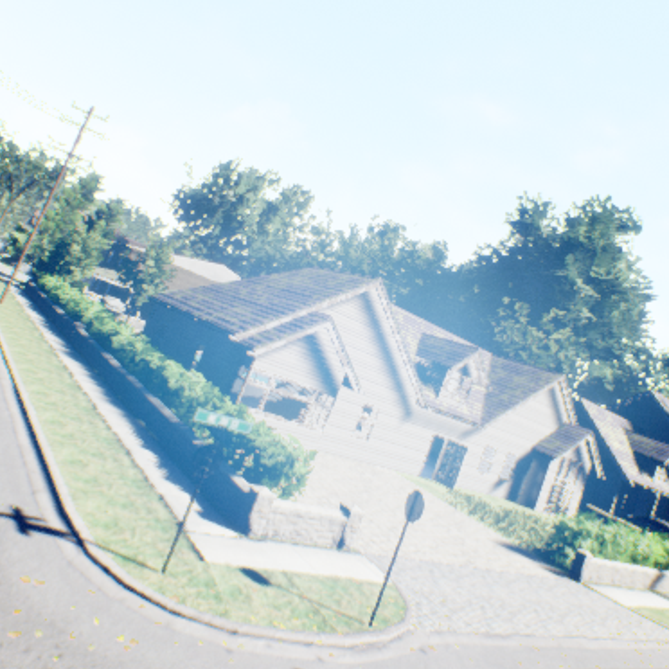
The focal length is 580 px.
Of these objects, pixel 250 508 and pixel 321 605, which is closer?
pixel 321 605

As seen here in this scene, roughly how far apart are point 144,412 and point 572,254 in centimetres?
6547

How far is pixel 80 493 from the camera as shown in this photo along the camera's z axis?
1087 cm

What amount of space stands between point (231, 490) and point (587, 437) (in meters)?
26.9

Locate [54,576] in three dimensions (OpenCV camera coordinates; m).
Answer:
(-3.67, 3.18, 8.10)

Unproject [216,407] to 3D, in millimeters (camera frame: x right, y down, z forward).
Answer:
(-3152, 1945, 16062)

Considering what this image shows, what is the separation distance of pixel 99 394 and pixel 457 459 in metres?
17.4

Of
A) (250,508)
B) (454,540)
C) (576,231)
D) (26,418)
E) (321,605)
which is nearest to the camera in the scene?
(321,605)

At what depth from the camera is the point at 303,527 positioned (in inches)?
503

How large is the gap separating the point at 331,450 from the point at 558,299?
56441 mm

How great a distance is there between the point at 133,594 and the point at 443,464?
74.5 ft

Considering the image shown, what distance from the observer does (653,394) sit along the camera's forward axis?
163ft

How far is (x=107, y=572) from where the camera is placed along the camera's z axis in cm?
869

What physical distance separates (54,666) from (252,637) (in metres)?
2.79

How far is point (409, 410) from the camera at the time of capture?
2768cm

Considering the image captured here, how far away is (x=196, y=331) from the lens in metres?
25.0

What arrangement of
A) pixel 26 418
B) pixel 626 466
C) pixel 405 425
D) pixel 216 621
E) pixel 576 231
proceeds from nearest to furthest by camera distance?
pixel 216 621 → pixel 26 418 → pixel 405 425 → pixel 626 466 → pixel 576 231

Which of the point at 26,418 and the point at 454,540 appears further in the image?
the point at 454,540

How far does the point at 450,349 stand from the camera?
29.8 metres

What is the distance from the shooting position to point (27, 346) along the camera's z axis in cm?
2287

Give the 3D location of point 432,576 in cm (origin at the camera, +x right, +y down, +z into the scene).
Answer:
(238, 571, 1407)

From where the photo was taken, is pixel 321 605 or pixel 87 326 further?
pixel 87 326

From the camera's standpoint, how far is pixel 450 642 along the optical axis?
10.8 m
